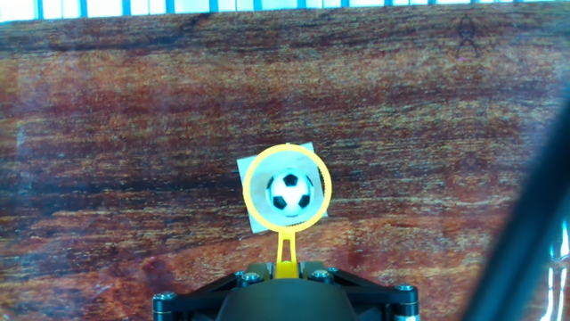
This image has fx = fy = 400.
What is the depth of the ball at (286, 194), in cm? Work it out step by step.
Physical size ≈ 3.4 cm
Edge pixels: (272, 209), (306, 175)
Size in the image = √((306 − 272)² + (209 − 175)²) = 48 px
Depth = focal length × physical size ÷ size in the image = 400 × 3.4 ÷ 48 = 28.3 cm
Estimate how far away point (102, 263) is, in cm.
37.0
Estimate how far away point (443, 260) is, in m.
0.373
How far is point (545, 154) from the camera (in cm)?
37.2
